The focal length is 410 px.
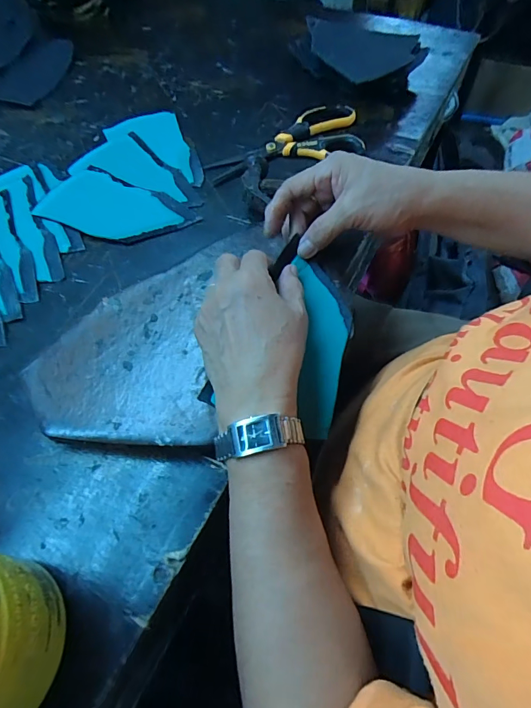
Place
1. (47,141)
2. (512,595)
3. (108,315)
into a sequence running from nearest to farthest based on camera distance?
(512,595)
(108,315)
(47,141)

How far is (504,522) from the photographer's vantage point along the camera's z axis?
14.4 centimetres

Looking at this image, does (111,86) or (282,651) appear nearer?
(282,651)

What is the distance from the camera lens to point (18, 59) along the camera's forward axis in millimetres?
656

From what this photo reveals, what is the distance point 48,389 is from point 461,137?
174.8 cm

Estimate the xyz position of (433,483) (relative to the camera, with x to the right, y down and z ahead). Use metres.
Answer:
(0.078, 0.060, 0.191)

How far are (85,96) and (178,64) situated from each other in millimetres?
145

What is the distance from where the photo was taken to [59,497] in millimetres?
295

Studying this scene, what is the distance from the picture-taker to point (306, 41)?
61.1 centimetres

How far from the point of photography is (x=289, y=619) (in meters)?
0.215

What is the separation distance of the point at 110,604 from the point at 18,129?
596 millimetres

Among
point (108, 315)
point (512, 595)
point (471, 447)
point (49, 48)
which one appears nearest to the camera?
point (512, 595)

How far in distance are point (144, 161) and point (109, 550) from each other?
1.390 ft

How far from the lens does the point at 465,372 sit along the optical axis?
22.3cm

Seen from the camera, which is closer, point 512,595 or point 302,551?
point 512,595

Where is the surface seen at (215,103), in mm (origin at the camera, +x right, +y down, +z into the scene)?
(-69, -342, 563)

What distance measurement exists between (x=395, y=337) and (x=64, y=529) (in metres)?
0.339

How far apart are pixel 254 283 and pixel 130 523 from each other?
18.7 centimetres

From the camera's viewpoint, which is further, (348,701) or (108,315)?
(108,315)

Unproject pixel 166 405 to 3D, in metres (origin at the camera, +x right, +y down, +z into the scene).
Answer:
(-0.074, 0.039, 0.307)

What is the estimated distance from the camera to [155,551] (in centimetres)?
27.4

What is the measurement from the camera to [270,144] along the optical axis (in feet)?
1.592

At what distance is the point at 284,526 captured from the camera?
238mm
